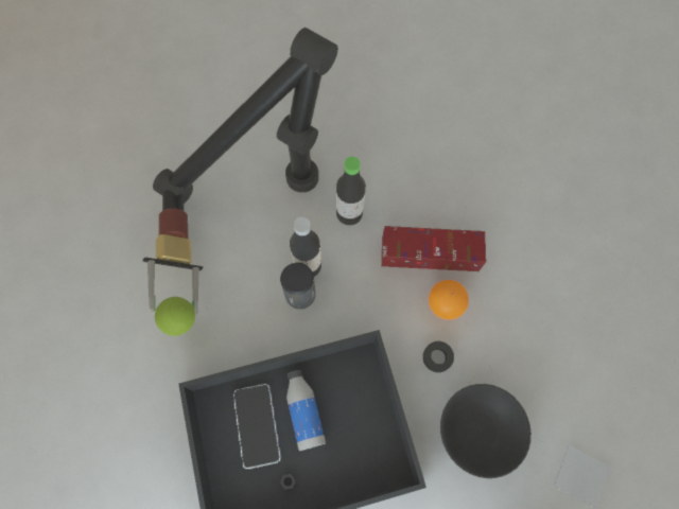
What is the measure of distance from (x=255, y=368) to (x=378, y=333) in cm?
24.9

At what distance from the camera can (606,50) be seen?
1.451 meters

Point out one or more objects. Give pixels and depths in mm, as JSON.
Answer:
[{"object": "can", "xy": [298, 285], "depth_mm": 1107}, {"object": "phone", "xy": [256, 426], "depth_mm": 1124}, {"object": "bottle", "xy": [350, 193], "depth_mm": 1141}]

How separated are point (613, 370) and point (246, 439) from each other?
0.759 meters

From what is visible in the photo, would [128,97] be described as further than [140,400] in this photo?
Yes

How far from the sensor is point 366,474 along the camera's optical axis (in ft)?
3.619

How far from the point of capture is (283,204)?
129.9cm

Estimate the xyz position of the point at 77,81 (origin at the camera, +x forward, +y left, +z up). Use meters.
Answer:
(1.408, 0.645, 0.428)

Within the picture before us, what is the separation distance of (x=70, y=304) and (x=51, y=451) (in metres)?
0.295

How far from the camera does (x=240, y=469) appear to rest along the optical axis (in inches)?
43.50

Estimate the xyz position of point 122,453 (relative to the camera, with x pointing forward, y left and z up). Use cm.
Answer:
(111.6, 42.4, -38.9)

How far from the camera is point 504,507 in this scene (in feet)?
3.569

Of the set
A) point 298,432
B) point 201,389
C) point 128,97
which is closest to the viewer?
point 298,432

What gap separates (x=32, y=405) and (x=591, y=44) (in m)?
1.546

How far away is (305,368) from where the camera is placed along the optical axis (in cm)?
117.1

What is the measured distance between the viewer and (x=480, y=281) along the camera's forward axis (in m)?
1.240

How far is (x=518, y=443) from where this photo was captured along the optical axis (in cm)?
109.7

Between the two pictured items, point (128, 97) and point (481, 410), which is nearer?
point (481, 410)
